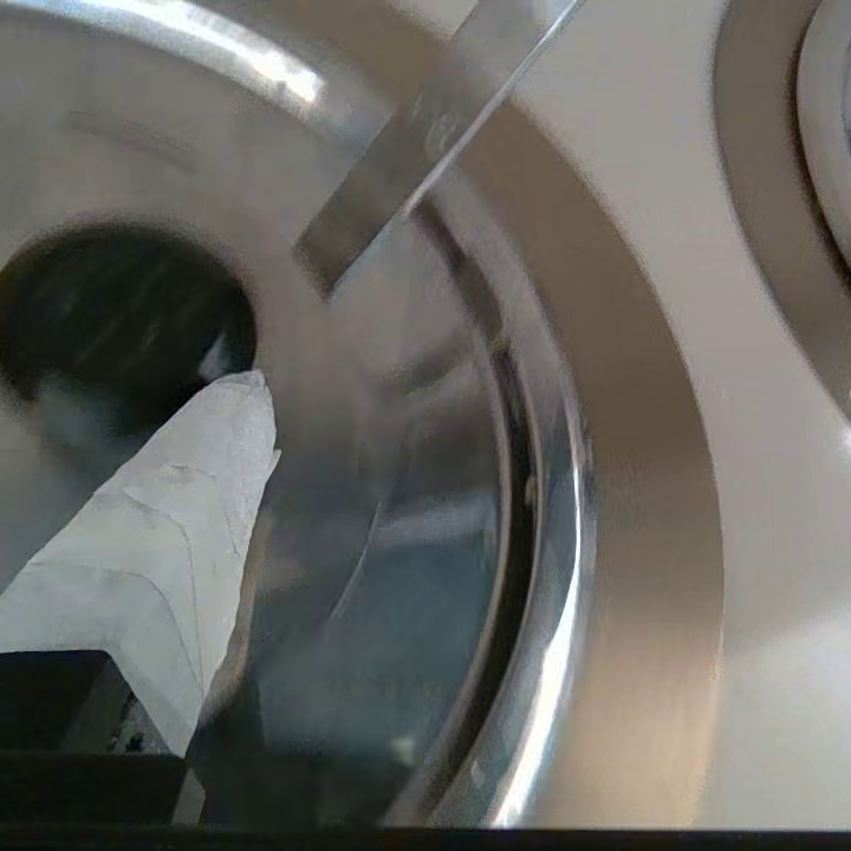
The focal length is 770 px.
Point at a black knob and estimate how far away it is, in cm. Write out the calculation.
Pixel: (109, 309)
Edge pixels: (15, 399), (209, 254)
Apparent size = sqrt((209 - 15)**2 + (399 - 254)**2) = 242 px
True size ~ 4.8 cm
Depth = focal length * true size / apparent size = 770 * 4.8 / 242 = 15.3 cm
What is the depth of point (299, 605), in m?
0.157
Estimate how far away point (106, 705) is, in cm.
7.6
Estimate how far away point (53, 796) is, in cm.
6.3
